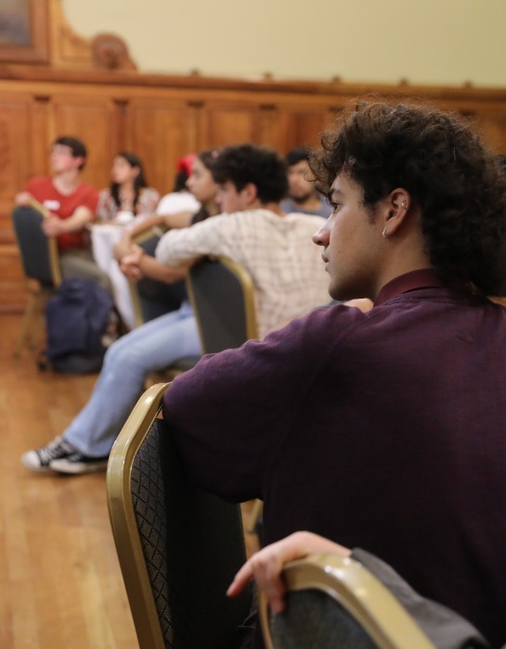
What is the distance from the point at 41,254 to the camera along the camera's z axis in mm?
4922

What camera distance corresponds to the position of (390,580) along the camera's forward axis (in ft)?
2.21

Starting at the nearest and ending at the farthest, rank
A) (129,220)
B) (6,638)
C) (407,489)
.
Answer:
(407,489), (6,638), (129,220)

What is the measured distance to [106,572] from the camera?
2.50 meters

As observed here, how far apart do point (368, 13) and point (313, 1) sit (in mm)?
504

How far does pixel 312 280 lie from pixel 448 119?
176 cm

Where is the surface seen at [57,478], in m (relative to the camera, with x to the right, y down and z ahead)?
(-0.75, 0.59, 3.24)

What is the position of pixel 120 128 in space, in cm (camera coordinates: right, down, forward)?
(-109, -161, 697)

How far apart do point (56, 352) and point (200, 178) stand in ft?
5.24

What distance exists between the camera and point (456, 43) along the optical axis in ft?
25.3

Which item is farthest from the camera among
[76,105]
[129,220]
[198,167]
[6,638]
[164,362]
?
[76,105]

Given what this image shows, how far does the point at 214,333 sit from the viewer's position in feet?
8.90

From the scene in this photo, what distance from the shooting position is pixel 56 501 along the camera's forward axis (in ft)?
9.89

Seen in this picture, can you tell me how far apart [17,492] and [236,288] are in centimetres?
119

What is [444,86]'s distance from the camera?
7.60 meters

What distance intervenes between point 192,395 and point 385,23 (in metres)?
7.19

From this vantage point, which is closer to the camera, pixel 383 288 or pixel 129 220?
pixel 383 288

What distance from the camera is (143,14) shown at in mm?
6973

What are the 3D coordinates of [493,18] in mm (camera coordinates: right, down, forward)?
(2195, -2801, 7770)

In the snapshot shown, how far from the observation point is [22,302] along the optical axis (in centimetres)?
670

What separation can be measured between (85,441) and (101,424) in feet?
0.31

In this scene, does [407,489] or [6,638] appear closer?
[407,489]

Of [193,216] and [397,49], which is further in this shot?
[397,49]
